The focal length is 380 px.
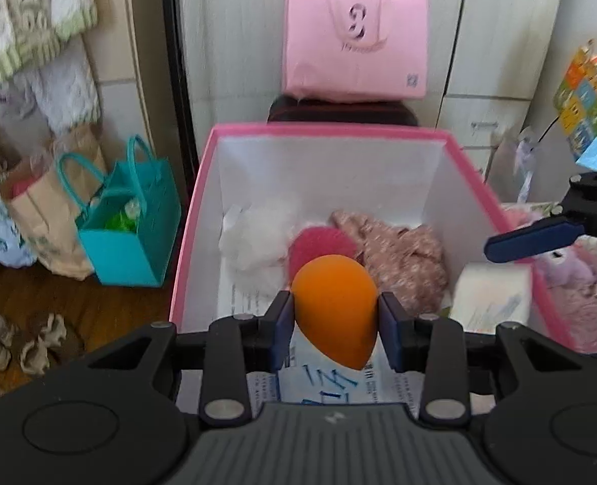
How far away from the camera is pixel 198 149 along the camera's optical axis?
3.302 feet

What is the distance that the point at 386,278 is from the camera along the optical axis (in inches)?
11.08

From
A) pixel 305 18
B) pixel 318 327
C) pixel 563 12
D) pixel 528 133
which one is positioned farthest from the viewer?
pixel 528 133

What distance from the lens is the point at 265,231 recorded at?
28.9cm

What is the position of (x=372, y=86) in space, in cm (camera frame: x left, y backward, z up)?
(-15.9, -76.0, 33.8)

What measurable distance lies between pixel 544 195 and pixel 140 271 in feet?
3.894

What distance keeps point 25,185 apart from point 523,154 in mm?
1455

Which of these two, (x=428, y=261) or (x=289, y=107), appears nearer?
(x=428, y=261)

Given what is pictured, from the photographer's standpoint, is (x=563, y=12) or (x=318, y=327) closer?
(x=318, y=327)

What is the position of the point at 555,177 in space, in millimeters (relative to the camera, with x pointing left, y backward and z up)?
(-779, -942, 186)

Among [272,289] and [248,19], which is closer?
[272,289]

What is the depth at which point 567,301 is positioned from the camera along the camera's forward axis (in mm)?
305

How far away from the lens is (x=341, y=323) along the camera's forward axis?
140 millimetres

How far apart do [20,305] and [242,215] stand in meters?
1.150

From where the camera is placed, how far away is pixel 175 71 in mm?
628

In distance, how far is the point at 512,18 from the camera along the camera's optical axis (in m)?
0.789

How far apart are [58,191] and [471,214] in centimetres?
90.1

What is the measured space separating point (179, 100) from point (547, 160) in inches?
41.44

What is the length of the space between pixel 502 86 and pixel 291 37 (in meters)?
0.682

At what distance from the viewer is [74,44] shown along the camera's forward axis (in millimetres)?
766

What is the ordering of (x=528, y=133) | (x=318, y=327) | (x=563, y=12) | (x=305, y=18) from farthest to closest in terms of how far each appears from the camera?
1. (x=528, y=133)
2. (x=563, y=12)
3. (x=305, y=18)
4. (x=318, y=327)

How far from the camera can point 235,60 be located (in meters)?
0.838

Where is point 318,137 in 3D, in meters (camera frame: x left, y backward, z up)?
(-0.016, -0.297, 0.085)
